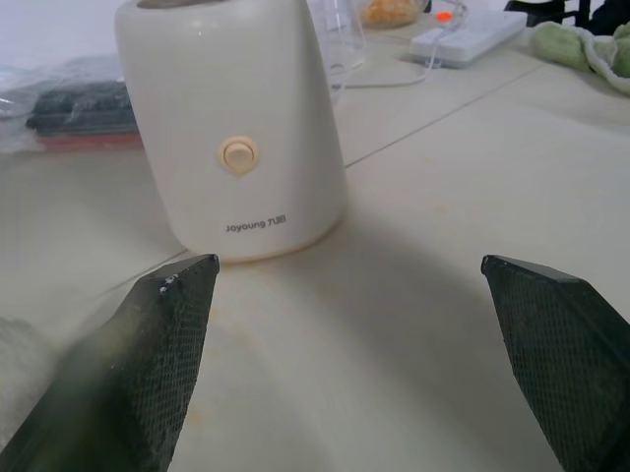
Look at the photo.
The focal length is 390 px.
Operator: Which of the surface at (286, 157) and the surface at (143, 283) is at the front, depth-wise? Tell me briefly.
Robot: Going with the surface at (143, 283).
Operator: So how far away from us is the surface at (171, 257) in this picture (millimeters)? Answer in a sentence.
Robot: It's roughly 279 mm from the lens.
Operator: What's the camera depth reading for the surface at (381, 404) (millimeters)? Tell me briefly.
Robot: Depth: 163 mm.
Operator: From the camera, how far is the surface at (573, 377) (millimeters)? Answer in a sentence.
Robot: The depth is 65 mm.
